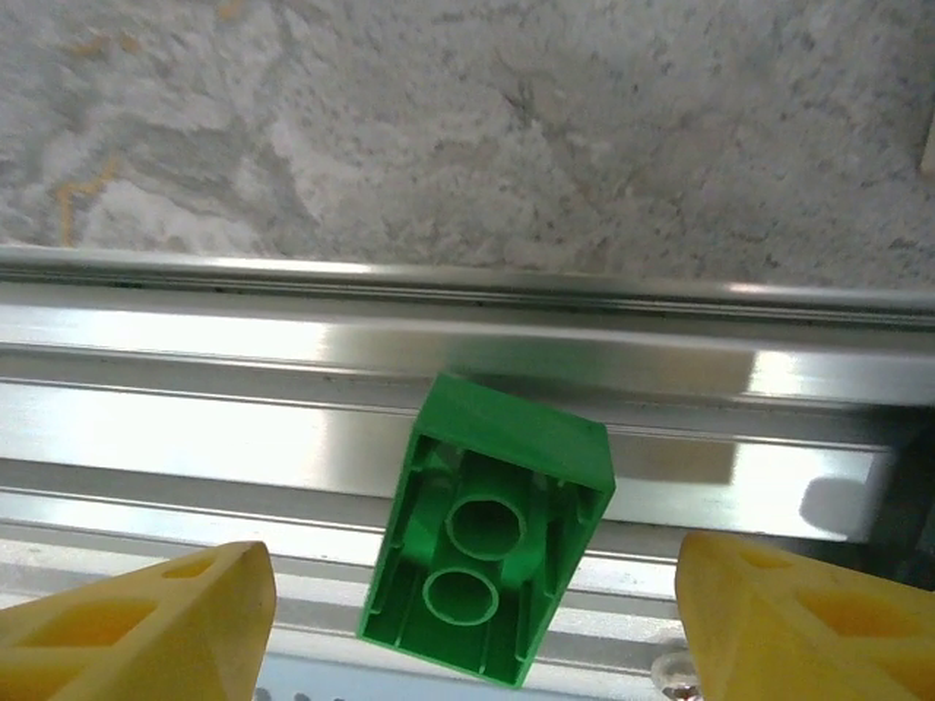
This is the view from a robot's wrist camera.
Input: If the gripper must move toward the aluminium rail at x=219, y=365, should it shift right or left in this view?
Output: left
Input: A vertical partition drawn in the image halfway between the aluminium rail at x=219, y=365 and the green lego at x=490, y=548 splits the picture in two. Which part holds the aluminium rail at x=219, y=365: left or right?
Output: left
